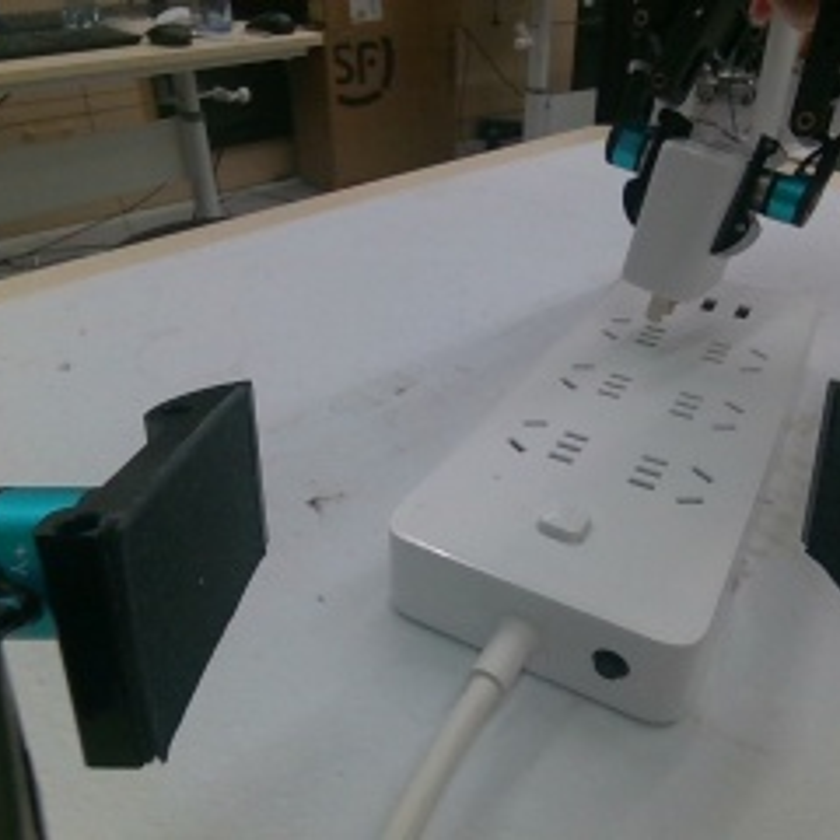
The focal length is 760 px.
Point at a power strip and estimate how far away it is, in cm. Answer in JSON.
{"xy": [568, 530], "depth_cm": 19.8}
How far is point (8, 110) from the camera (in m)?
1.872
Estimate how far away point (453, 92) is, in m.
2.759
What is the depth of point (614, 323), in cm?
30.5
